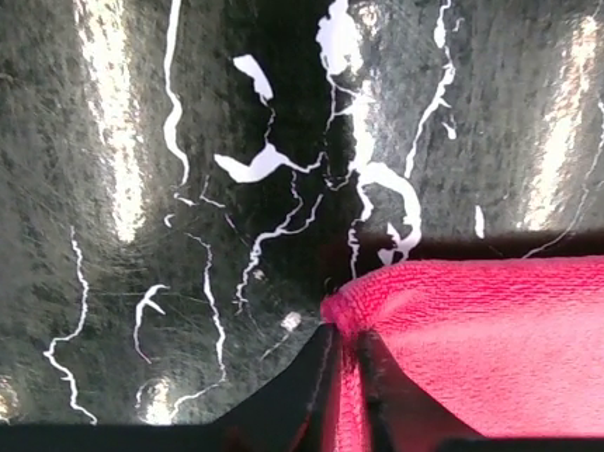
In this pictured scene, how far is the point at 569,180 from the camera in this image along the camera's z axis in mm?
141

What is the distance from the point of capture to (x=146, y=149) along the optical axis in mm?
131

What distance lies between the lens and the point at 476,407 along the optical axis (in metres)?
0.173

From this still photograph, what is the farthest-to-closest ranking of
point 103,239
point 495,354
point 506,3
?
point 495,354 → point 103,239 → point 506,3

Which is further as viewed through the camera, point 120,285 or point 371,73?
point 120,285

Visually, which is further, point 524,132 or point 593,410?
point 593,410

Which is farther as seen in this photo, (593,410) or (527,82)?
(593,410)

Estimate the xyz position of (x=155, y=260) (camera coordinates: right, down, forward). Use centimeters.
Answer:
(-3.7, 0.9, 14.4)

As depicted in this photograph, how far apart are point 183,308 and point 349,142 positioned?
0.209 ft

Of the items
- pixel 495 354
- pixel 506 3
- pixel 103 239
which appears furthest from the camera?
pixel 495 354

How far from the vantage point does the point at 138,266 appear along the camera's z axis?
0.475ft

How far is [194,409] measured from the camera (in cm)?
16.9

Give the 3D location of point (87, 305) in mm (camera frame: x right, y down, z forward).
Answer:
(-56, 21, 149)

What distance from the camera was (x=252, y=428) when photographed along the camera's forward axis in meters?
0.077

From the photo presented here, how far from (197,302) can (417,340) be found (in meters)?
0.064

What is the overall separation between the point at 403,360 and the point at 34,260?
103 mm

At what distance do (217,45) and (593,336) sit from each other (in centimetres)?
13.6

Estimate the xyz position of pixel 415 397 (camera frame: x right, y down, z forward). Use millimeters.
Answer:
(19, 29, 90)

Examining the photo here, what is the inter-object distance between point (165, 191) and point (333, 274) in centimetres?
4.9

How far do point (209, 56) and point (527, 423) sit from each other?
15.4 cm

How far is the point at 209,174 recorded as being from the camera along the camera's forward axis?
0.442 feet

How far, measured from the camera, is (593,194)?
0.144 m

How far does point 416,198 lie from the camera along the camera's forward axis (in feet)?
0.463
